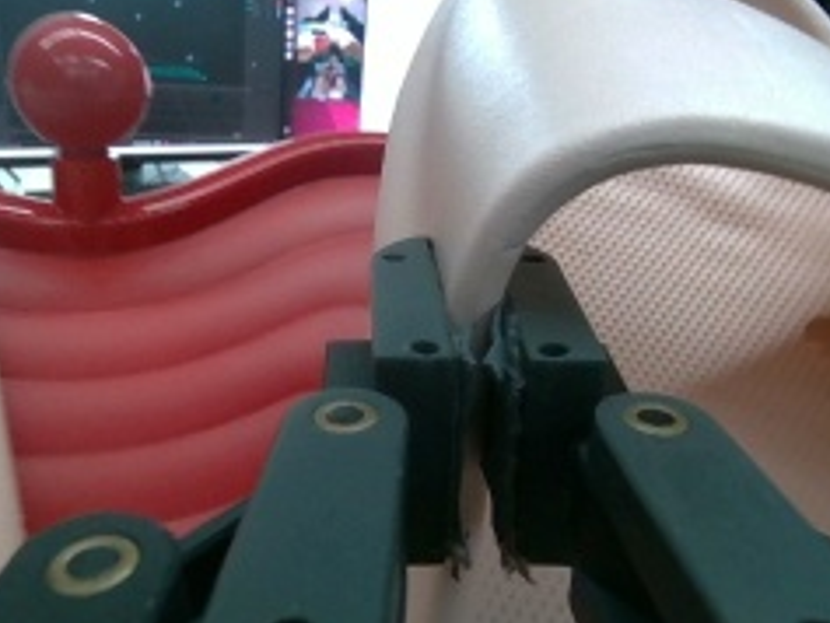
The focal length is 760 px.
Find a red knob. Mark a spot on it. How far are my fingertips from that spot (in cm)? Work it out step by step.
Where the fingertips would meet: at (439, 289), depth ≈ 10.8 cm
Red knob: at (78, 71), depth ≈ 17.7 cm
Ahead = object depth − fingertip depth = 17.7 − 10.8 = 6.9 cm
Right of the fingertips ≈ -8.2 cm
Down from the fingertips ≈ -5.4 cm
Total distance = √(ahead² + right² + down²) = √(6.9² + (-8.2)² + (-5.4)²) = 12.0 cm
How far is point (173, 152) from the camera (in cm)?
152.9
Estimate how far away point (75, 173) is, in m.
0.189
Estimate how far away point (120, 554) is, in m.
0.060
